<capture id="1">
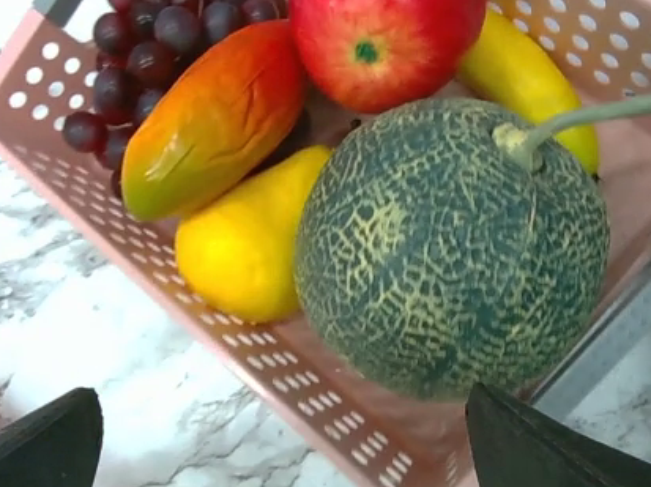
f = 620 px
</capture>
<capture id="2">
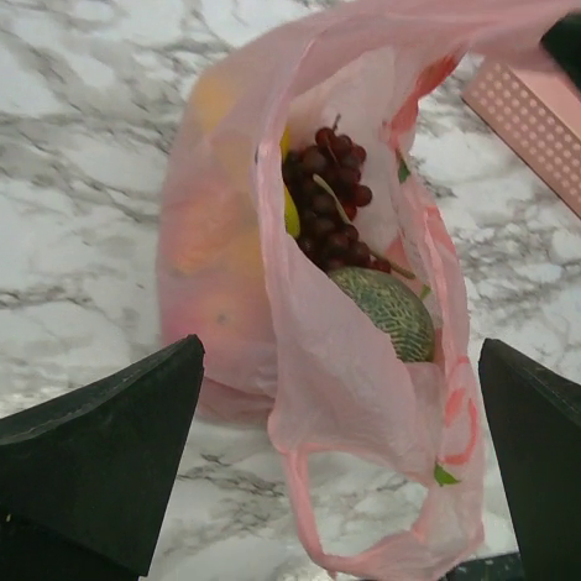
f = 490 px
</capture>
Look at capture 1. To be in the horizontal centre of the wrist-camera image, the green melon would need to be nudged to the left.
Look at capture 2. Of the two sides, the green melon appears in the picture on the right.
